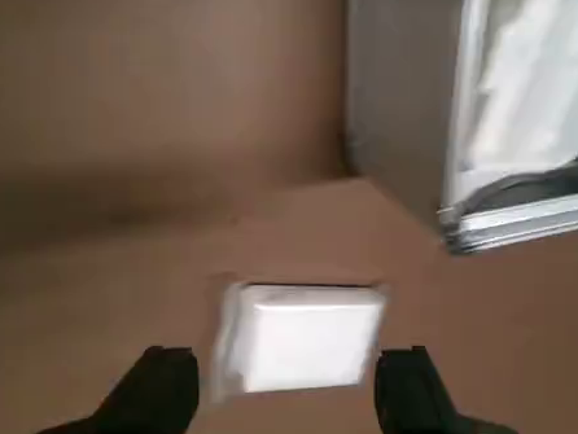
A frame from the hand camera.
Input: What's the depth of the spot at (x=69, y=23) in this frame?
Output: approximately 24.1 cm
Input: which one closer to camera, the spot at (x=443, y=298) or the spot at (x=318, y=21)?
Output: the spot at (x=318, y=21)
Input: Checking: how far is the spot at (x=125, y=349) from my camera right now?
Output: approximately 33.1 cm
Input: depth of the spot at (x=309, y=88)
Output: approximately 28.8 cm
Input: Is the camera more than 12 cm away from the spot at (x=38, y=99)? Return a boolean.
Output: true
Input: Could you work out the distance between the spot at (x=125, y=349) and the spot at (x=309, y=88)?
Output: approximately 20.2 cm
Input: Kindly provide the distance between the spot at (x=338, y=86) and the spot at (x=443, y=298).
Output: approximately 20.0 cm
